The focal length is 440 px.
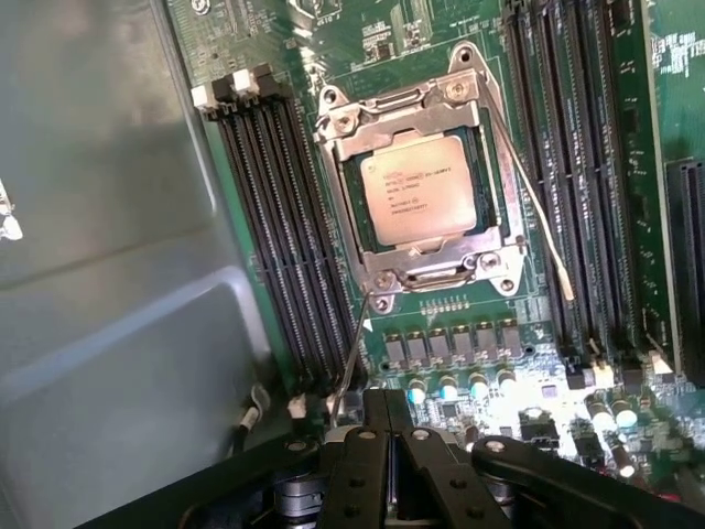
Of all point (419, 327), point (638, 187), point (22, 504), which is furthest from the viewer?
point (419, 327)

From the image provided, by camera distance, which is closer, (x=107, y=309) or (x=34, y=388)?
(x=34, y=388)

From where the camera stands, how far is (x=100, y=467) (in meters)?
0.124

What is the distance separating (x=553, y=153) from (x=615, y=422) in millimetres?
120

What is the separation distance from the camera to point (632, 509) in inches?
2.93

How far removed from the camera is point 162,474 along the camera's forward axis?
149 millimetres

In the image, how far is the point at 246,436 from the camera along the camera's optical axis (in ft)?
0.644

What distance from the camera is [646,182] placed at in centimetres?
14.3

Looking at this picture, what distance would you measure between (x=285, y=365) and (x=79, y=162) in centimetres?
13.3

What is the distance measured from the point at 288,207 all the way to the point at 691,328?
0.566 ft

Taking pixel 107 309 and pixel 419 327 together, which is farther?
pixel 419 327

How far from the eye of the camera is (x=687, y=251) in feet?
0.527

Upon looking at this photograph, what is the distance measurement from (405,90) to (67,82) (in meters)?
0.118

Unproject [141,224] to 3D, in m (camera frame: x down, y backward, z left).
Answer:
(-0.017, -0.158, 0.077)

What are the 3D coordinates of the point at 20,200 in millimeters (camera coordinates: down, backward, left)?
(-19, -116, 90)

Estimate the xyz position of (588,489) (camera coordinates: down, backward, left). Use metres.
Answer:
(0.042, -0.082, -0.045)

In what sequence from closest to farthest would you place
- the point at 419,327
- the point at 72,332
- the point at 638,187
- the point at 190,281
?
the point at 72,332
the point at 638,187
the point at 190,281
the point at 419,327

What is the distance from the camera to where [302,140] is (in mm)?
190

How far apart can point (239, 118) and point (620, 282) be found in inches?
6.84

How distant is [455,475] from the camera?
8.5 cm

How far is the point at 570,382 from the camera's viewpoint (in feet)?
0.571

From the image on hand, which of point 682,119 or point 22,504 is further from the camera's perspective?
point 682,119
